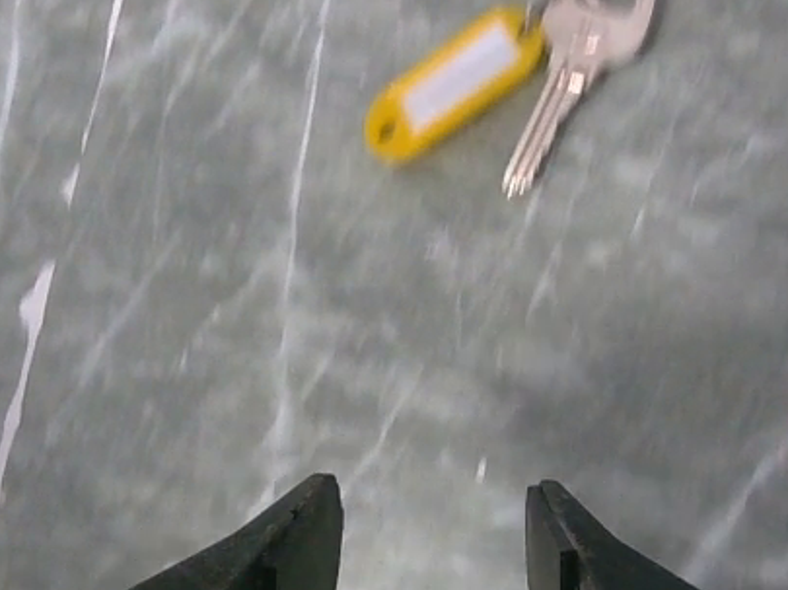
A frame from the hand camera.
Estimate depth: the yellow-tagged key near (493, 55). Roughly is fine. Reply in plain English.
18 cm or so.
how long is the yellow-tagged key near (493, 55)
Roughly is fine. Reply in plain English.
About 5 cm, I think.
